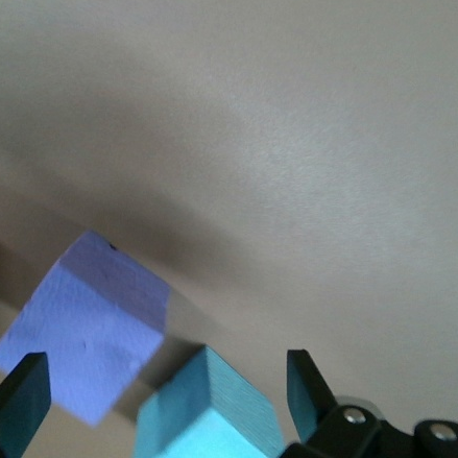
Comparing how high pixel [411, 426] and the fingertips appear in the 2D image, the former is lower.
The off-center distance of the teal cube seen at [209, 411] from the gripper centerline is 17 mm right.
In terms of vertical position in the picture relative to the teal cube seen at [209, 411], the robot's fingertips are further up.
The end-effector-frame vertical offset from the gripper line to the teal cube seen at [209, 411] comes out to 38 mm down.
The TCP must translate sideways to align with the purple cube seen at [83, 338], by 38 mm left.
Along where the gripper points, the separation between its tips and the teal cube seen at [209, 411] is 21 mm.
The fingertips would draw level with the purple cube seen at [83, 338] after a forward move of 12 mm.
